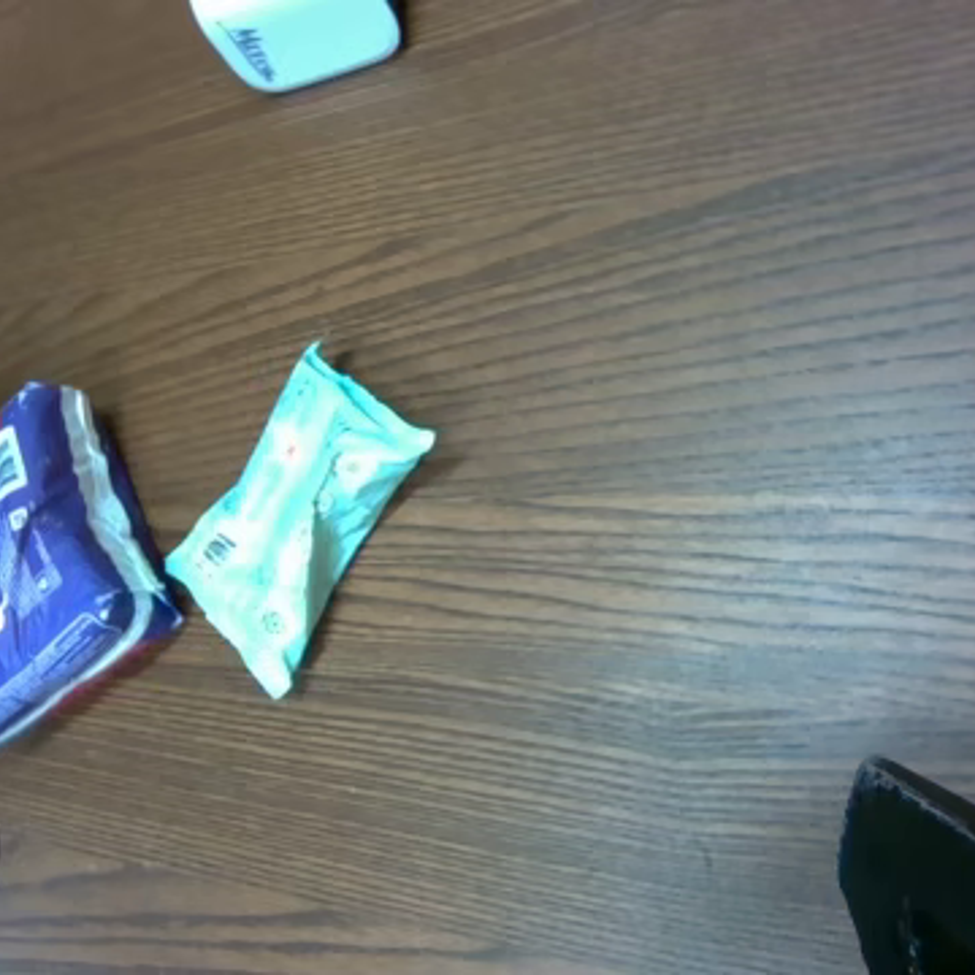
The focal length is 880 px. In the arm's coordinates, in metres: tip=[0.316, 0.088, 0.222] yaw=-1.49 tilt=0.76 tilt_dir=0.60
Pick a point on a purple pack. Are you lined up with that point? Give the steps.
Purple pack: at (25, 583)
Spot straight below the gripper: (700, 716)
Error right in the picture ≈ -0.268 m
Error up in the picture ≈ 0.051 m
Picture right, in the arm's axes = (cos(yaw), sin(yaw)) = (cos(-1.49), sin(-1.49)) = (0.081, -0.997)
Picture up, in the arm's axes = (-sin(yaw), cos(yaw)) = (0.997, 0.081)
Move = error right × picture right + error up × picture up = -0.268 × (0.081, -0.997) + 0.051 × (0.997, 0.081) = (0.029, 0.271) m
Goal = tip + move = (0.316, 0.088) + (0.029, 0.271) = (0.345, 0.359) m
Distance to move = √(0.029² + 0.271²) = 0.273 m
Lined up (within 0.02 m)? 0.273 ≥ 0.02, so no
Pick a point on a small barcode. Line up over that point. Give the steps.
Small barcode: at (1, 445)
Spot straight below the gripper: (700, 716)
Error right in the picture ≈ -0.289 m
Error up in the picture ≈ 0.114 m
Picture right, in the arm's axes = (cos(yaw), sin(yaw)) = (cos(-1.49), sin(-1.49)) = (0.081, -0.997)
Picture up, in the arm's axes = (-sin(yaw), cos(yaw)) = (0.997, 0.081)
Move = error right × picture right + error up × picture up = -0.289 × (0.081, -0.997) + 0.114 × (0.997, 0.081) = (0.090, 0.297) m
Goal = tip + move = (0.316, 0.088) + (0.090, 0.297) = (0.406, 0.385) m
Distance to move = √(0.090² + 0.297²) = 0.310 m
Lined up already (within 0.02 m)? 0.310 ≥ 0.02, so no
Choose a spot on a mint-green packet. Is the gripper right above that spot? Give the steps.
Mint-green packet: at (261, 559)
Spot straight below the gripper: (700, 716)
Error right in the picture ≈ -0.169 m
Error up in the picture ≈ 0.060 m
Picture right, in the arm's axes = (cos(yaw), sin(yaw)) = (cos(-1.49), sin(-1.49)) = (0.081, -0.997)
Picture up, in the arm's axes = (-sin(yaw), cos(yaw)) = (0.997, 0.081)
Move = error right × picture right + error up × picture up = -0.169 × (0.081, -0.997) + 0.060 × (0.997, 0.081) = (0.046, 0.173) m
Goal = tip + move = (0.316, 0.088) + (0.046, 0.173) = (0.362, 0.261) m
Distance to move = √(0.046² + 0.173²) = 0.179 m
Lined up (within 0.02 m)? 0.179 ≥ 0.02, so no
